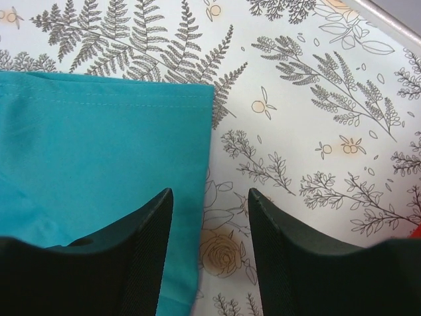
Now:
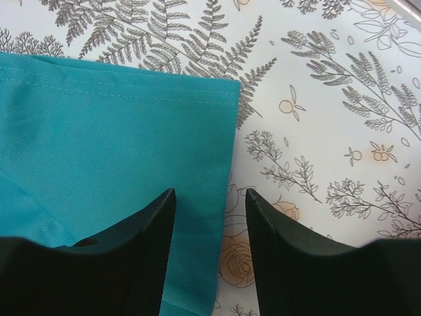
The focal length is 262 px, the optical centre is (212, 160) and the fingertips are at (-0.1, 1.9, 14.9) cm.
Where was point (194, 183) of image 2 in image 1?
[175, 181]
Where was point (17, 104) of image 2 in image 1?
[15, 115]
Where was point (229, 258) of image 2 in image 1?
[210, 250]
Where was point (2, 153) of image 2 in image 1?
[2, 160]
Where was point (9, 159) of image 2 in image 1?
[9, 165]
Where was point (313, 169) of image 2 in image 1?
[286, 164]
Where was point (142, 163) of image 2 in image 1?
[128, 165]
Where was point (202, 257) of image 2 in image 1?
[184, 249]
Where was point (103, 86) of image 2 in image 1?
[91, 96]
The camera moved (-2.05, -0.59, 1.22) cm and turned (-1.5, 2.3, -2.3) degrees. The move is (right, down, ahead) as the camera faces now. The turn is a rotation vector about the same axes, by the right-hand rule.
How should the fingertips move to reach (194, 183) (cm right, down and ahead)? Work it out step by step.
In image 1: (175, 181)
Lens distortion: small
With the camera's turn undone = (175, 181) rotated by (1.5, -2.3, 2.3) degrees = (164, 173)
Shift in x = 164 − 194 = -30 px
Pixels from centre = 164 − 212 = -48 px
Depth = (focal length × move right − pixels from centre × move ahead) / shift = (262 × (-2.05) − (-48) × 1.22) / (-30) = (-537.1 − (-58.56)) / (-30) = -478.54 / (-30) = 16.0 cm
Right of the camera = (x − centre x) × depth / focal length = (194 − 212) × 16.0 / 262 = -1.1 cm
Down from the camera = (y − centre y) × depth / focal length = (183 − 160) × 16.0 / 262 = 1.4 cm
Offset = (right, down, depth) − fingertips = (-1.1, 1.4, 16.0) − (-0.1, 1.9, 14.9) = (-1.0, -0.5, 1.1) cm
Between the fingers? maybe
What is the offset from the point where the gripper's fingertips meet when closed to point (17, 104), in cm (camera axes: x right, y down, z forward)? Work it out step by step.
In image 1: (15, 115)
Lens distortion: small
With the camera's turn undone = (15, 115) rotated by (1.5, -2.3, 2.3) degrees = (-1, 98)
Shift in x = -1 − 17 = -18 px
Pixels from centre = -1 − 212 = -213 px
Depth = (focal length × move right − pixels from centre × move ahead) / shift = (262 × (-2.05) − (-213) × 1.22) / (-18) = (-537.1 − (-259.86)) / (-18) = -277.24 / (-18) = 15.4 cm
Right of the camera ≈ -11.6 cm
Down from the camera ≈ -3.4 cm
Offset = (right, down, depth) − fingertips = (-11.6, -3.4, 15.4) − (-0.1, 1.9, 14.9) = (-11.5, -5.3, 0.5) cm
Between the fingers? no
